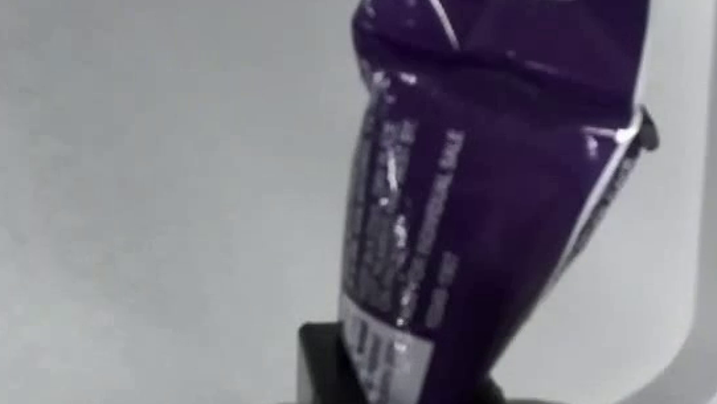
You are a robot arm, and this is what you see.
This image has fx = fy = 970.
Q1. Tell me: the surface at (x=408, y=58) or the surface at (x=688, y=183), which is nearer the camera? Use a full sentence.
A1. For the surface at (x=408, y=58) versus the surface at (x=688, y=183), closer to the camera is the surface at (x=408, y=58).

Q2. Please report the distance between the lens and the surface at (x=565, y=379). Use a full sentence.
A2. In this image, the depth of the surface at (x=565, y=379) is roughly 314 millimetres.

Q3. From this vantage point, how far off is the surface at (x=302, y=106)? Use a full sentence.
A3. From where the picture was taken, the surface at (x=302, y=106) is about 263 millimetres away.

